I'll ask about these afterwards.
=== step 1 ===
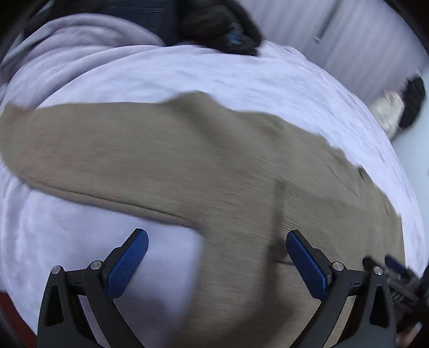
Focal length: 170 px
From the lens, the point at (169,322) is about 7.1cm away.
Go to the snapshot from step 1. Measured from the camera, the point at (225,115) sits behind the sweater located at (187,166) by 3.0cm.
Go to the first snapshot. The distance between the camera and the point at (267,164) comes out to 15.9cm.
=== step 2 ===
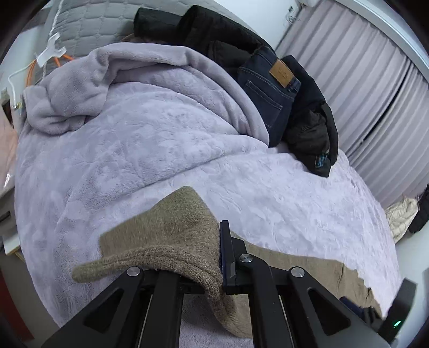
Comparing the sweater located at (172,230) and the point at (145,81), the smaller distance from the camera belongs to the sweater located at (172,230).
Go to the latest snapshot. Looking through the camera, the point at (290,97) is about 43.0cm away.
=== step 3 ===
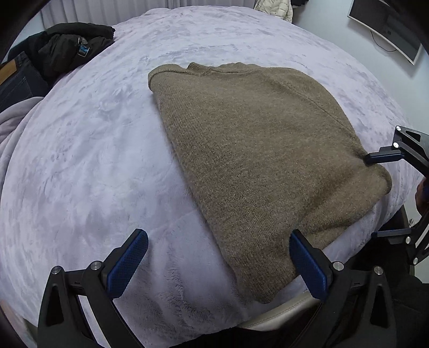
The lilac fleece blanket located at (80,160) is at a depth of 15.4cm.
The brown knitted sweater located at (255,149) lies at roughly 11.4cm from the camera.
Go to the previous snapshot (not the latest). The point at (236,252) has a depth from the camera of 9.3cm.
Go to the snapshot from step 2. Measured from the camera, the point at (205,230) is 11.5cm away.
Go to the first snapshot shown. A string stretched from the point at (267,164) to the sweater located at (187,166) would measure 7.8cm.
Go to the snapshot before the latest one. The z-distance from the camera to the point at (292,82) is 40.0cm.
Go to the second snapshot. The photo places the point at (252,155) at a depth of 37.7cm.
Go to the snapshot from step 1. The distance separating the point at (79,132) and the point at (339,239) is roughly 30.3cm.
